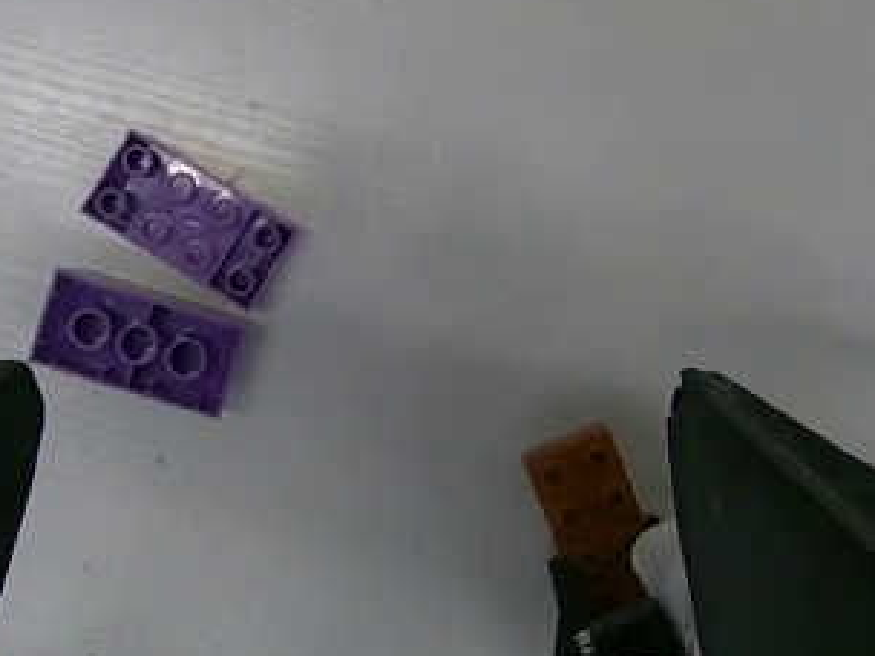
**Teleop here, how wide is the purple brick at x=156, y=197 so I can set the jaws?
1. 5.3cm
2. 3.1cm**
2

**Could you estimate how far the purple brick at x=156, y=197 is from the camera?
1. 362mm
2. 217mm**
1

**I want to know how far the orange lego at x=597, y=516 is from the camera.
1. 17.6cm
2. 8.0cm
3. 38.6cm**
3

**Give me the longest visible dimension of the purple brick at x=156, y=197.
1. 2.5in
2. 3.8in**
1

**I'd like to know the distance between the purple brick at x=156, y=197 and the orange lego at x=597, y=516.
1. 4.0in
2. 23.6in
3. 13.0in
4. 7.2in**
4

